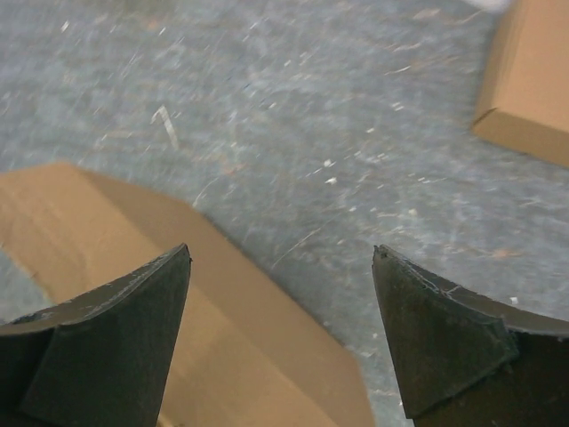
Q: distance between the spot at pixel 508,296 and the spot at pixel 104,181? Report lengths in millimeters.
457 mm

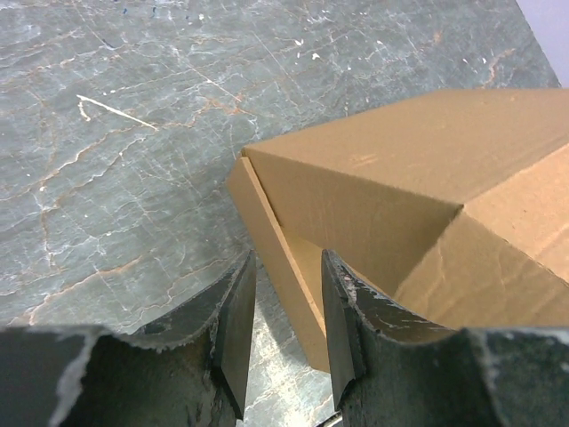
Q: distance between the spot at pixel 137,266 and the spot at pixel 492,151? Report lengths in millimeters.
254 mm

